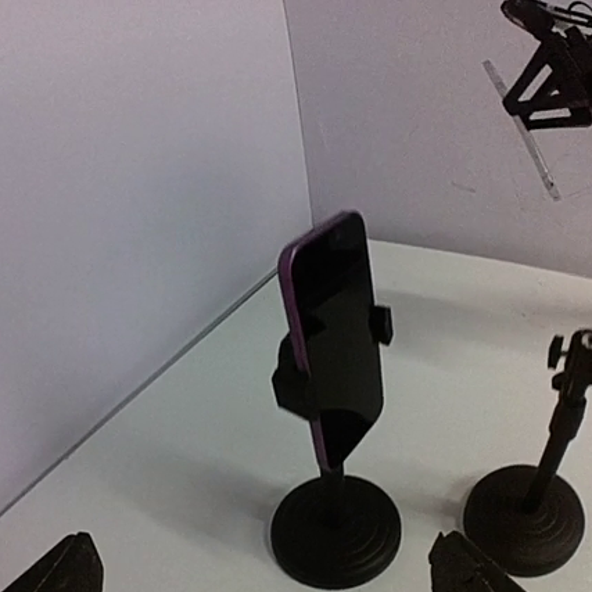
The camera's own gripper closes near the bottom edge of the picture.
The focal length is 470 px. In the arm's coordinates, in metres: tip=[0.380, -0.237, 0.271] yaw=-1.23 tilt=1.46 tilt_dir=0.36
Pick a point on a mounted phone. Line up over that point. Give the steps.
Mounted phone: pixel (332, 337)
Going straight down, the gripper lands: below the image
Gap right in the image: about 0.028 m
Gap up in the image: about 0.156 m
Image right, in the arm's axes = (cos(yaw), sin(yaw)) = (cos(-1.23), sin(-1.23)) = (0.334, -0.942)
Image up, in the arm's axes = (-sin(yaw), cos(yaw)) = (0.942, 0.334)
Move = gap right * image right + gap up * image up = 0.028 * (0.334, -0.942) + 0.156 * (0.942, 0.334) = (0.156, 0.026) m
Goal = tip + move = (0.380, -0.237) + (0.156, 0.026) = (0.536, -0.211) m
Length of the move = sqrt(0.156^2 + 0.026^2) = 0.158 m
Lined up before moving (within 0.02 m)? 0.158 >= 0.02, so no
